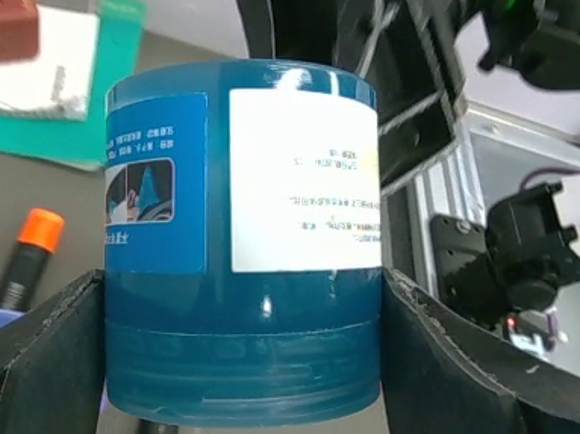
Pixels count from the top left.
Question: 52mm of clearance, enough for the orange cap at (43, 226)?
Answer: yes

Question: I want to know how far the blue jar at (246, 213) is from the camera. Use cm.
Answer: 11.1cm

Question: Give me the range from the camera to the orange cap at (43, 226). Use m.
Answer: 0.471m

